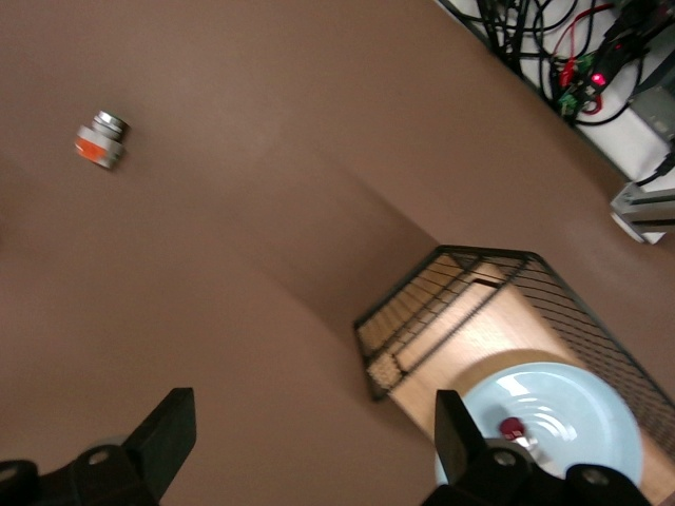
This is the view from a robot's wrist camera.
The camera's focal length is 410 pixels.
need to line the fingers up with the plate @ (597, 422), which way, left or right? Right.
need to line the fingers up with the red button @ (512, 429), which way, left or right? Right.
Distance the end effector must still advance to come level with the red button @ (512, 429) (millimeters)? 186 mm.
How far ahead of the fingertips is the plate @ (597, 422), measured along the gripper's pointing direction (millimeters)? 208 mm.
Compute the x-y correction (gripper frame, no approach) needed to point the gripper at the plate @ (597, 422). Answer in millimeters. 251 mm to the right, 111 mm down.
